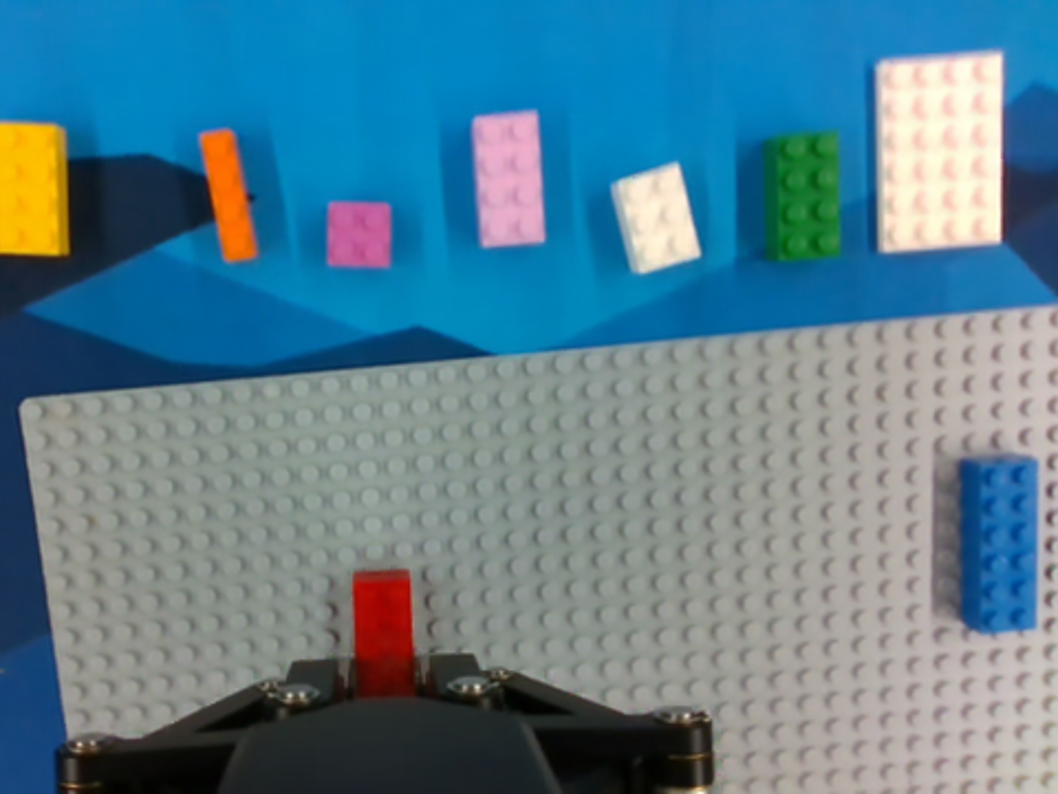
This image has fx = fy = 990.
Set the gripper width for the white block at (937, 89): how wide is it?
About 33 millimeters.

